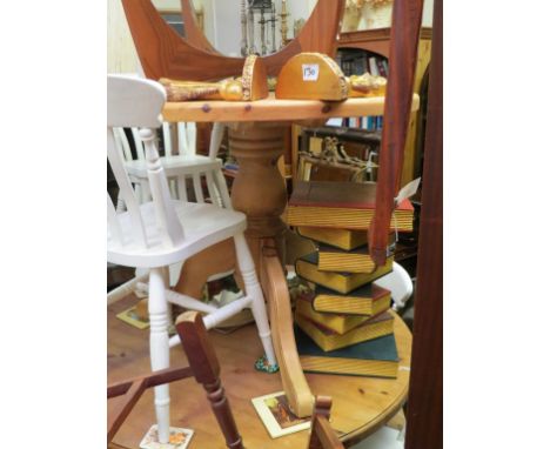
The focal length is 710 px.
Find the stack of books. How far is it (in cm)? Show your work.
Location: (343, 282)
Endpoints: (334, 183), (353, 374)
Size in the image = sqrt((353 - 334)^2 + (374 - 183)^2) = 192 px
True size ≈ 47.3 cm
Distance = focal length * true size / size in the image = 710 * 47.3 / 192 = 174.9 cm
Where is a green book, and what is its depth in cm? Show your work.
Location: (350, 357)
Endpoints: (299, 354), (398, 360)
Size in the image = sqrt((398 - 299)^2 + (360 - 354)^2) = 99 px
True size ≈ 25.1 cm
Distance = focal length * true size / size in the image = 710 * 25.1 / 99 = 180.0 cm
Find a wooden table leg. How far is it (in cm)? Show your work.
Location: (269, 243)
Endpoints: (248, 124), (297, 415)
Size in the image = sqrt((297 - 248)^2 + (415 - 124)^2) = 295 px
True size ≈ 78.5 cm
Distance = focal length * true size / size in the image = 710 * 78.5 / 295 = 188.9 cm
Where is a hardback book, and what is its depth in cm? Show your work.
Location: (341, 206)
Endpoints: (289, 201), (413, 213)
Size in the image = sqrt((413 - 289)^2 + (213 - 201)^2) = 125 px
True size ≈ 29.9 cm
Distance = focal length * true size / size in the image = 710 * 29.9 / 125 = 169.8 cm
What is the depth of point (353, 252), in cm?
169.4
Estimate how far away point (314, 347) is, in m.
1.809
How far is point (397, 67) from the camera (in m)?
1.127
